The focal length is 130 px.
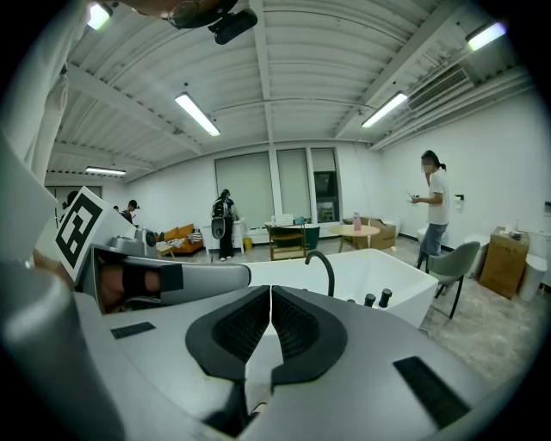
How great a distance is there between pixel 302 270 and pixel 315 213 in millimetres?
2518

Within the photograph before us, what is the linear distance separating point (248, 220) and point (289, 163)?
191.5cm

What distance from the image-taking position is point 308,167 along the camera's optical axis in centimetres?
325.4

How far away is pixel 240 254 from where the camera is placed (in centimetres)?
289.2

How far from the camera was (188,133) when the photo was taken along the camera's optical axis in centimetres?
223.0

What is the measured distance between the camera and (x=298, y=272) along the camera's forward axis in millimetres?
1113

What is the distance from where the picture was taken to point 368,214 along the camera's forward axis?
3273mm

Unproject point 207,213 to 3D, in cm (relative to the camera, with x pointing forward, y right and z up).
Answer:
(341.2, -187.0, 22.7)

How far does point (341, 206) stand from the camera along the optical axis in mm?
3381

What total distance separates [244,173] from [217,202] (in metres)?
1.204

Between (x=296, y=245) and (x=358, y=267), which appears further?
(x=296, y=245)

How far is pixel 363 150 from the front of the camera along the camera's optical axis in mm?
3126

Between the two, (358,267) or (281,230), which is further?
(281,230)

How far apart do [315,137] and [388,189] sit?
2.560m

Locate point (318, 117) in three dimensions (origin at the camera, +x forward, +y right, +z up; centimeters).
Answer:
(231.2, 98.1, 225.9)

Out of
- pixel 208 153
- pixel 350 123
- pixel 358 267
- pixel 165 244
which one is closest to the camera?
pixel 358 267

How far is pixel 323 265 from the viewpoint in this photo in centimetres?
111.5
